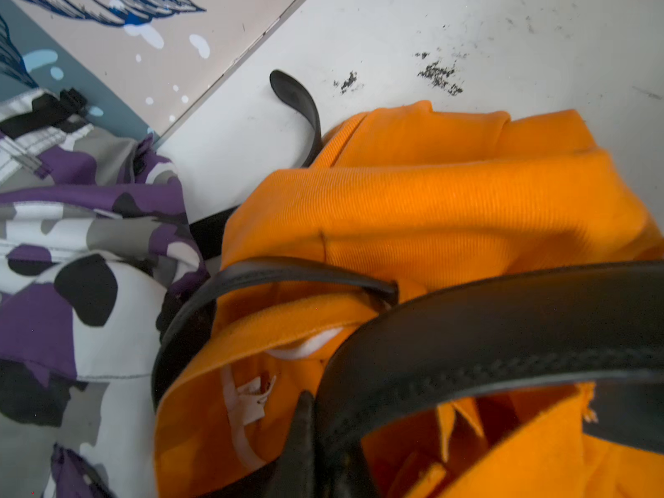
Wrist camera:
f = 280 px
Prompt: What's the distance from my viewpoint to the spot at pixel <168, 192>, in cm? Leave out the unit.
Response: 25.0

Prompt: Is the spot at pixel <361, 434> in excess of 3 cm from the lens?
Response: Yes

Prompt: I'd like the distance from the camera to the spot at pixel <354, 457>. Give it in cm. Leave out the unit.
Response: 6.7

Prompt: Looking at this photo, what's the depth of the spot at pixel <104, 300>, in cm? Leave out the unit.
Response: 15.4

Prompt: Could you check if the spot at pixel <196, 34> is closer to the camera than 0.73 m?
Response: Yes

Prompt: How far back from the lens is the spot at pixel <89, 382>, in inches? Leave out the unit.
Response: 6.0

